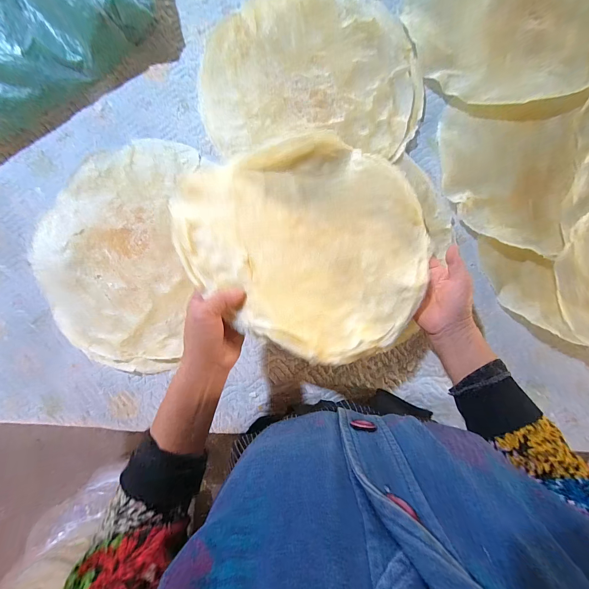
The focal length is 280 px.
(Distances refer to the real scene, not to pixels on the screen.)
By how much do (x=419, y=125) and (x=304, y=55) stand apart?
9.36 inches

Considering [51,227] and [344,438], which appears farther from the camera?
[51,227]

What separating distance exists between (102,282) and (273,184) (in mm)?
331

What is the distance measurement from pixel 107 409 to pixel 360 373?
429 mm

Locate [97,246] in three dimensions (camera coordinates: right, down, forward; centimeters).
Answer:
(-33.5, -8.2, 46.9)

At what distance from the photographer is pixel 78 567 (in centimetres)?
23.7

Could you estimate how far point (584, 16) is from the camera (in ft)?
1.54

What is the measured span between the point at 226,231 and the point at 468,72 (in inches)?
19.34

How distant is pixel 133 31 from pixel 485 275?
72.6 cm

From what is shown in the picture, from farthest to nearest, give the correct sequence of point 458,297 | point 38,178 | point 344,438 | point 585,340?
point 38,178, point 585,340, point 458,297, point 344,438

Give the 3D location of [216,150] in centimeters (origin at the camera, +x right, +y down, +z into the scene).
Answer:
(-13.5, -25.1, 48.0)

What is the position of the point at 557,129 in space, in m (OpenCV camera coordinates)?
(0.432, -0.271, 0.453)

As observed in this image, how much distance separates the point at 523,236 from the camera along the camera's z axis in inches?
18.11

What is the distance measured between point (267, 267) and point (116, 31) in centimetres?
47.5

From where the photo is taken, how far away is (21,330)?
474 mm

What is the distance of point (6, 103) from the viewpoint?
1.463 ft

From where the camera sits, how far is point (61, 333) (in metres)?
0.47

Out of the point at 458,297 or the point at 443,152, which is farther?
the point at 443,152

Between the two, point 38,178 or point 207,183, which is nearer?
point 207,183

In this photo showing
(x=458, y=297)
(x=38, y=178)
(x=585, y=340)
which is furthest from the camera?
(x=38, y=178)

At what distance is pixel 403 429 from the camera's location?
0.26 metres

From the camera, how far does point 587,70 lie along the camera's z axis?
1.451 feet

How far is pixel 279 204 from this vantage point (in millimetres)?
436
